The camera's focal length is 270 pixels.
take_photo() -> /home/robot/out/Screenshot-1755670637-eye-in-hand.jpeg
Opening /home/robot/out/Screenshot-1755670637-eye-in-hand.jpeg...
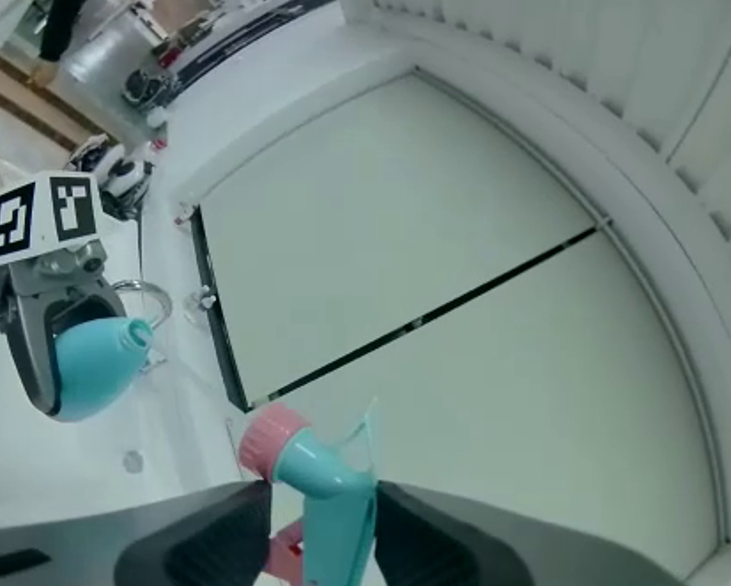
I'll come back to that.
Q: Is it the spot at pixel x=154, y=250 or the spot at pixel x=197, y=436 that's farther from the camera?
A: the spot at pixel x=154, y=250
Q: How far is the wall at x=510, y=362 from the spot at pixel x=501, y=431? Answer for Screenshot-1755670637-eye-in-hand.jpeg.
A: 0.27 metres
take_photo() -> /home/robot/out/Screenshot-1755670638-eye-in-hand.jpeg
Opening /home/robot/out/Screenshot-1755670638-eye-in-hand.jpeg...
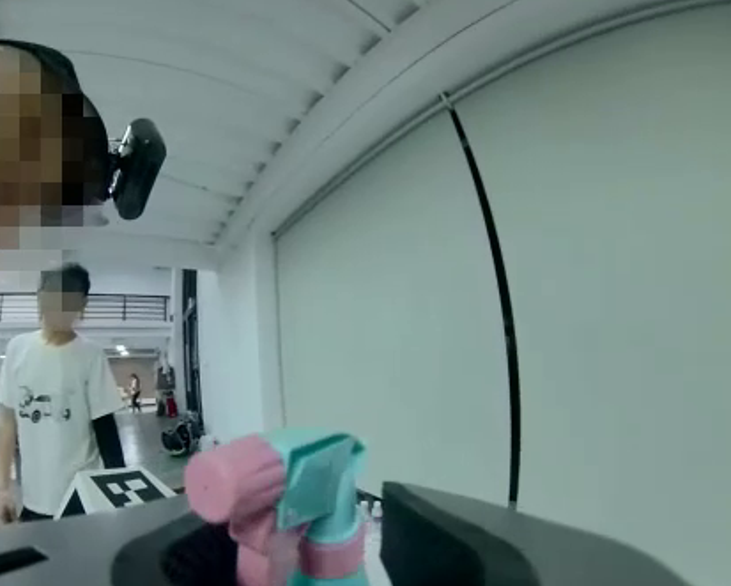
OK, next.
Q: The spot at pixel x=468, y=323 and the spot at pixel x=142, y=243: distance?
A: 3.25 metres
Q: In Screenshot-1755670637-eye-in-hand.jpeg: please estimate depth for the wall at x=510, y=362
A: 1.01 metres
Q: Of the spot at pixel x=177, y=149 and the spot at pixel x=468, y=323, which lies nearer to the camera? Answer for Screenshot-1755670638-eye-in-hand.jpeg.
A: the spot at pixel x=468, y=323
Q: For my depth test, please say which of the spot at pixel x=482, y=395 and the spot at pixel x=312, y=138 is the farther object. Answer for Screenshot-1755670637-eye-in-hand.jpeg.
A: the spot at pixel x=312, y=138
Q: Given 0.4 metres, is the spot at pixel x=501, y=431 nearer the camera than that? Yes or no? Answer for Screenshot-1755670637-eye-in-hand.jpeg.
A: no
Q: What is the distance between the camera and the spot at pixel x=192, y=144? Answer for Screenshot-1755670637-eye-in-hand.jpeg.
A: 2.07 metres
